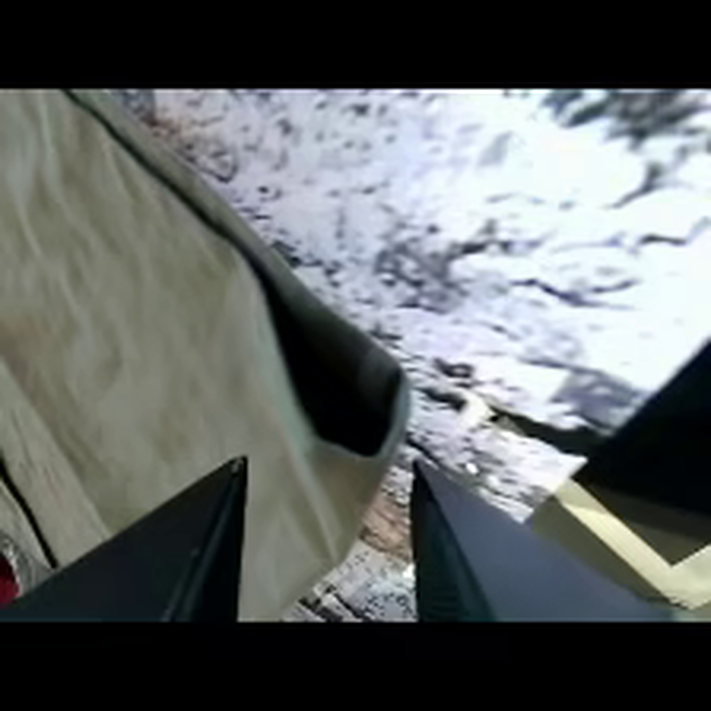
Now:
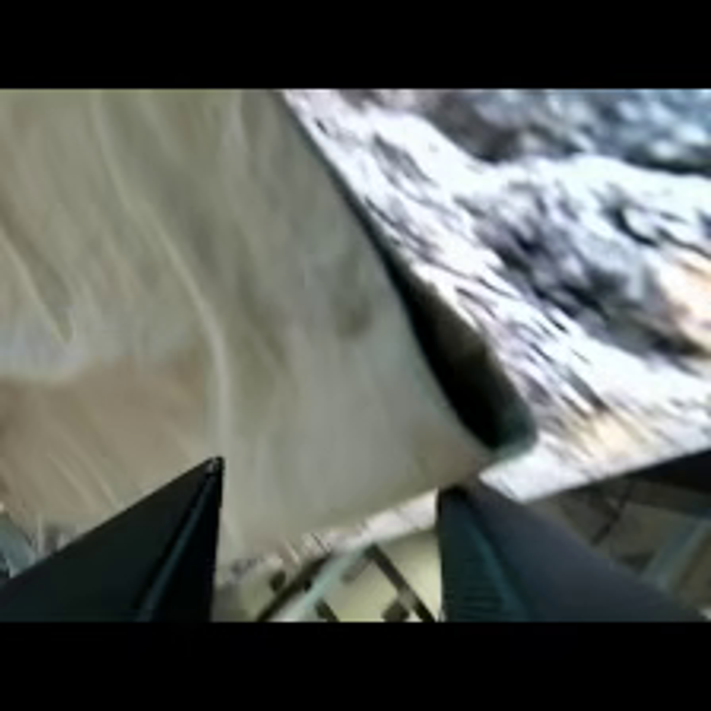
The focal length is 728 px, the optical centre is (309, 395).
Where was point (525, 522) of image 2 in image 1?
on the gripper
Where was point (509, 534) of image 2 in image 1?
on the gripper
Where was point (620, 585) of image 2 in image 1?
on the gripper
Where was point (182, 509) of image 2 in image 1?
on the gripper
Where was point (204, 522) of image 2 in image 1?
on the gripper
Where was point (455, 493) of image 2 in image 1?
on the gripper
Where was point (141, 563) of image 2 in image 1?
on the gripper
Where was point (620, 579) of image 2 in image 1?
on the gripper
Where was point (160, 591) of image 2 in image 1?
on the gripper
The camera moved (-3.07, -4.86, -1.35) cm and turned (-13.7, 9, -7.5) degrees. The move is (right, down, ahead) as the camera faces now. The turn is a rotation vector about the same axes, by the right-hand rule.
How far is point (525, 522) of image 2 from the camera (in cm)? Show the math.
Match in image 1: it moves with the camera, so can't triangulate
Estimated depth ≈ 12.8 cm
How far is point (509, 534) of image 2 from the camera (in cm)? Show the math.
Match in image 1: it moves with the camera, so can't triangulate
Estimated depth ≈ 12.3 cm
